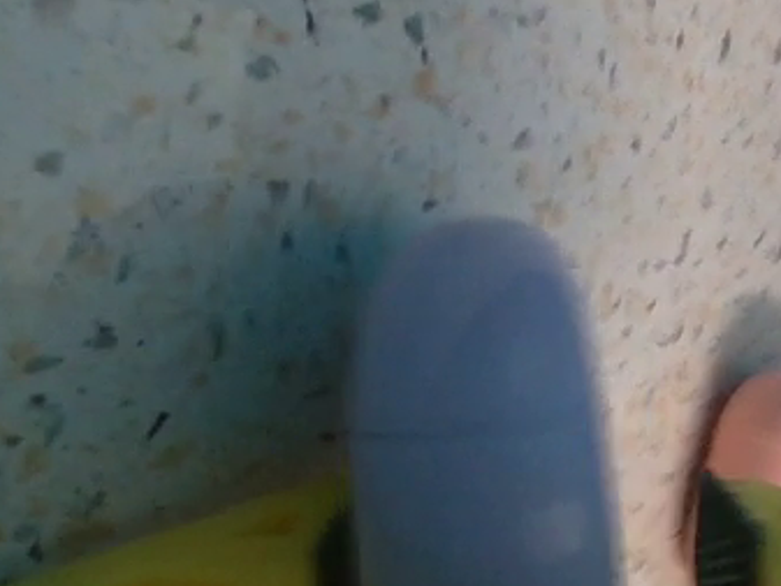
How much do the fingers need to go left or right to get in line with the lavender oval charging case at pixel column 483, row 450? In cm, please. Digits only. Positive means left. 0.5
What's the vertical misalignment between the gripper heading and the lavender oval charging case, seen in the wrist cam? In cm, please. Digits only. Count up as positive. 1.7
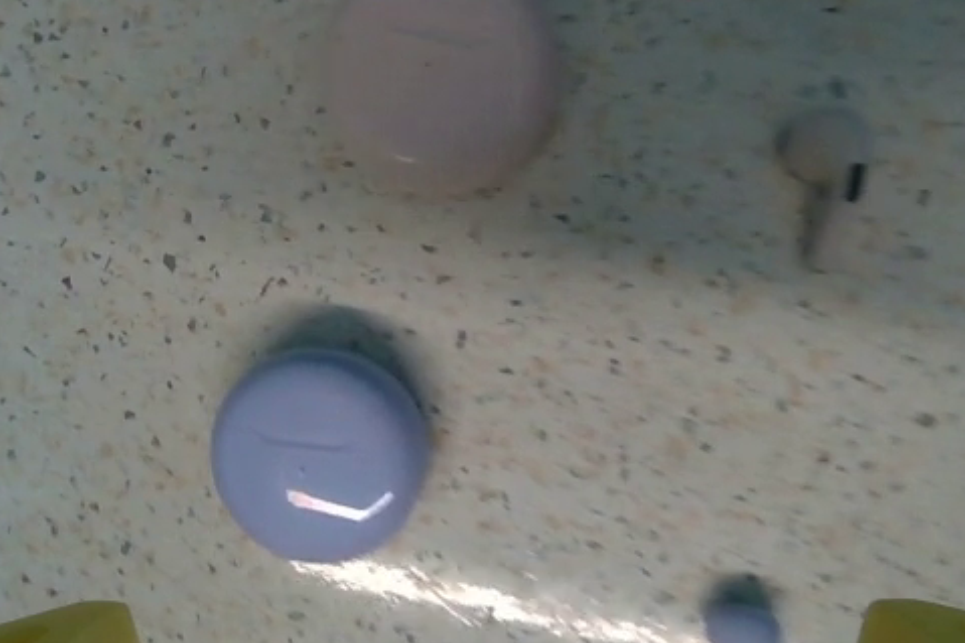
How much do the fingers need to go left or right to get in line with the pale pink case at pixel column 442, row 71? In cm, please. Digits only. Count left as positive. 1.0
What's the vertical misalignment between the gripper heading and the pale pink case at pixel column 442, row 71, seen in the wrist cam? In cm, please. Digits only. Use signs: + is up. 5.2
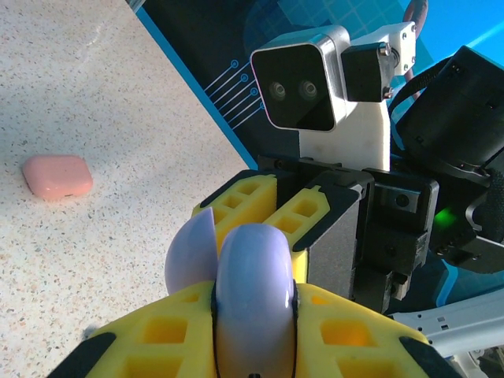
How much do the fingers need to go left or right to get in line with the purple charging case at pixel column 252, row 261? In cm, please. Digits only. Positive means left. 0.1
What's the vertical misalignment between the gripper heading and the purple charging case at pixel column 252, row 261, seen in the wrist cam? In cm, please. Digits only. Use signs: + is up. 2.3
